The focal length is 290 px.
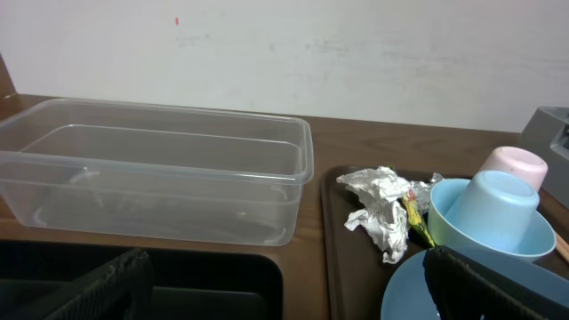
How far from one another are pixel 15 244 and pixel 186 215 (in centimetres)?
13.7

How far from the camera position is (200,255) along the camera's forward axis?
0.245m

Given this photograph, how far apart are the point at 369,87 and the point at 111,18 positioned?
0.501 metres

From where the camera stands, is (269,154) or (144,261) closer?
(144,261)

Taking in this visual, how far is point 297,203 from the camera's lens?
271 millimetres

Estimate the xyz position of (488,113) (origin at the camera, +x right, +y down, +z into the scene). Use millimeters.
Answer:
(430, -101, 610)

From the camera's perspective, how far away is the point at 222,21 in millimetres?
520

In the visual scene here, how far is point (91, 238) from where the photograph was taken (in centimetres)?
29.4

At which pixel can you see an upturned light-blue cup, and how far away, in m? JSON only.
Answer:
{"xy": [498, 209], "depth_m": 0.273}

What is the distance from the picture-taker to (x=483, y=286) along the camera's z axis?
0.069 m

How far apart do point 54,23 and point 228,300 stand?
1.949 feet

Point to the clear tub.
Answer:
(161, 173)

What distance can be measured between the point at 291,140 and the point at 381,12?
0.327 m

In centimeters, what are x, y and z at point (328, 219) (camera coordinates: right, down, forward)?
(5.0, 7.0, 34.6)

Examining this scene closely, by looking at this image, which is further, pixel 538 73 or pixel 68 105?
pixel 538 73

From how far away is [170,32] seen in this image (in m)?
0.529

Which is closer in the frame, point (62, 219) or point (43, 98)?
point (62, 219)

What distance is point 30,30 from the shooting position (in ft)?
1.735

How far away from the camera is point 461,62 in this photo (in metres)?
0.555

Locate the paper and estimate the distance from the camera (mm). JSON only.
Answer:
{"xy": [382, 209], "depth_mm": 313}
